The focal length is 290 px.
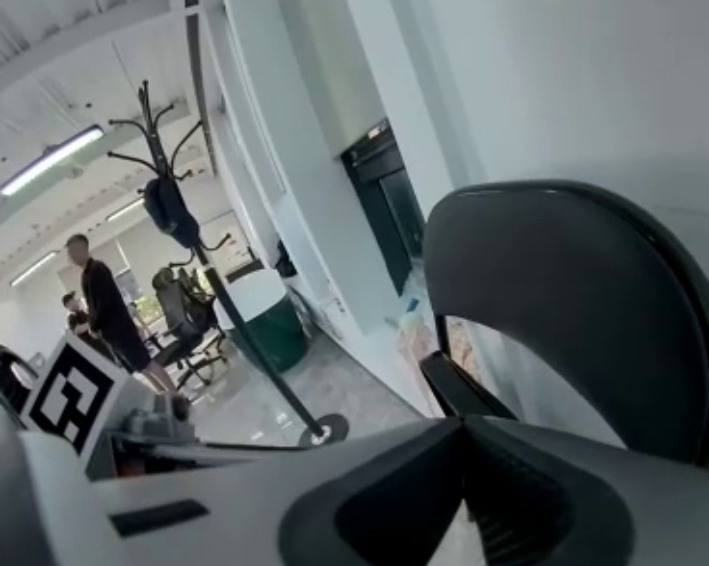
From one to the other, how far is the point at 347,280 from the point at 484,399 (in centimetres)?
95.4

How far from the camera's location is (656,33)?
0.092 metres

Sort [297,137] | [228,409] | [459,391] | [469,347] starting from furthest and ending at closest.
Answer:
[228,409]
[297,137]
[469,347]
[459,391]

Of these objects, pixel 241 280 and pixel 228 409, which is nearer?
pixel 228 409

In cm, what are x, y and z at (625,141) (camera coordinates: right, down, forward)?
(21.9, -12.6, 15.9)

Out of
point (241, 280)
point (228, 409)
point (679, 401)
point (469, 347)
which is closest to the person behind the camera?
point (679, 401)

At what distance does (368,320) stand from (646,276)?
121.7 cm

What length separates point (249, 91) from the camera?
41.53 inches

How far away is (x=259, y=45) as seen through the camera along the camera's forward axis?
3.229 ft

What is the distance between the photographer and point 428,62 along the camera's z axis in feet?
1.054

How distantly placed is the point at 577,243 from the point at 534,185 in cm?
6.3

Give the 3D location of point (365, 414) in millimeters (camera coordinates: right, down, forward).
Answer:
(27, 687, 1490)

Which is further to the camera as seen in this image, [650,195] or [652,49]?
[650,195]

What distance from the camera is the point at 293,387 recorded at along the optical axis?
6.891ft

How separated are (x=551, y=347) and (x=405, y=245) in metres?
1.130

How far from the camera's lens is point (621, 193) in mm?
183

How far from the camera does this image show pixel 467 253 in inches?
12.72

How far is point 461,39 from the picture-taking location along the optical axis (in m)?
0.267

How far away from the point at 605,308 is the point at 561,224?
0.067 m

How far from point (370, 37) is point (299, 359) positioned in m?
2.355

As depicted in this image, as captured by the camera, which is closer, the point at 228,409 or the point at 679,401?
the point at 679,401

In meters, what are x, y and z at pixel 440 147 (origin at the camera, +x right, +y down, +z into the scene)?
(0.105, -0.183, 0.355)

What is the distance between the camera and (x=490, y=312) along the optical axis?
31.6 cm
